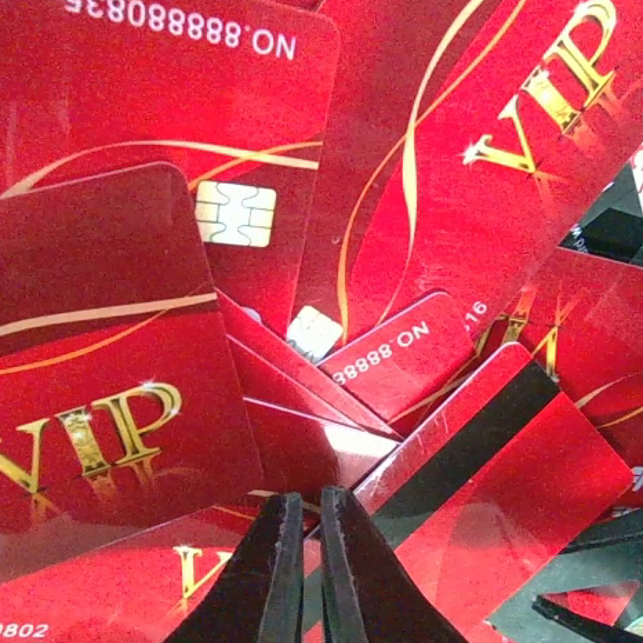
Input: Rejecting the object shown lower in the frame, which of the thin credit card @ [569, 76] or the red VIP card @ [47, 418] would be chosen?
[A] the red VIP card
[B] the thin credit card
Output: B
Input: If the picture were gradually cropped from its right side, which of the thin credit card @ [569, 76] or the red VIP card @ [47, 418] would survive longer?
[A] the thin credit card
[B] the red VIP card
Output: B
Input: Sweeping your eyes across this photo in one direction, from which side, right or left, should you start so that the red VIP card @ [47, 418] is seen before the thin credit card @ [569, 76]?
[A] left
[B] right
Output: A
